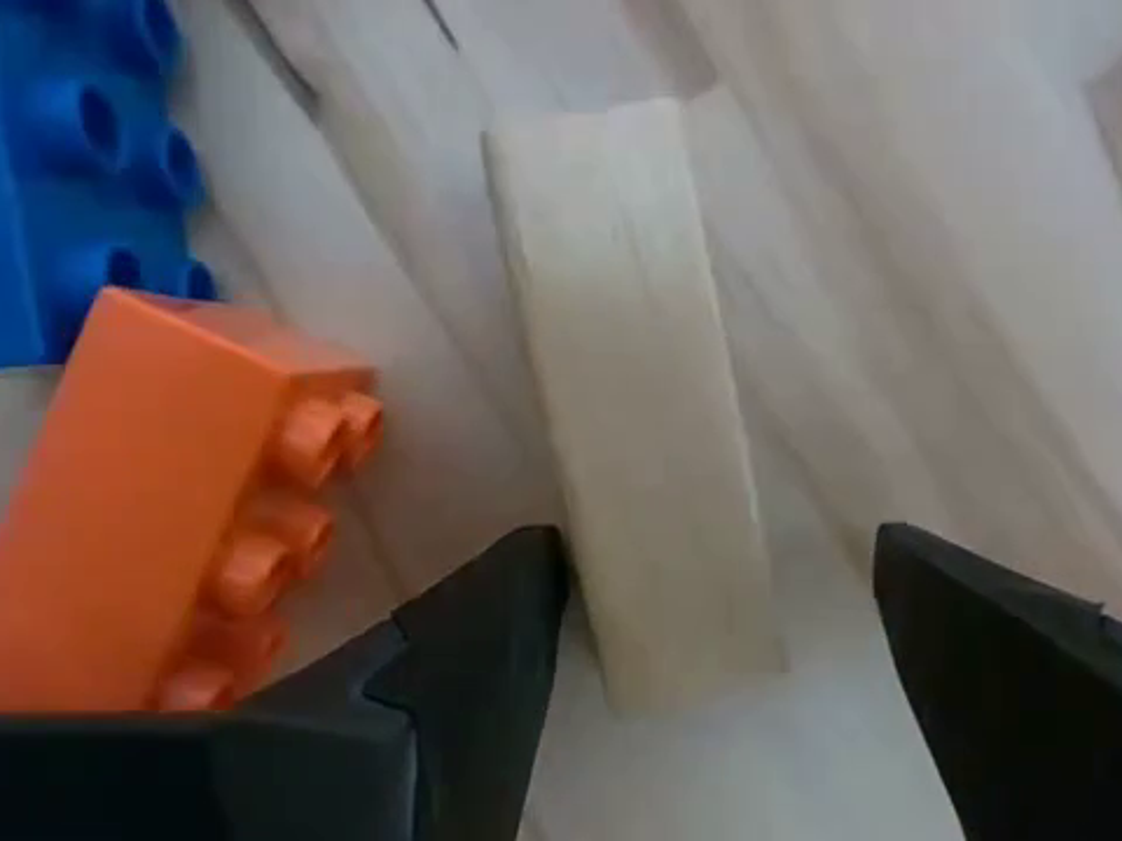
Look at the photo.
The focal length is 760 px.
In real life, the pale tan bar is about 76 mm long.
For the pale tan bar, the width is 24 mm.
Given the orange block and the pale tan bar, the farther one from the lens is the pale tan bar.
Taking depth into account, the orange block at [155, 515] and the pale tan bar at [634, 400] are 53 mm apart.
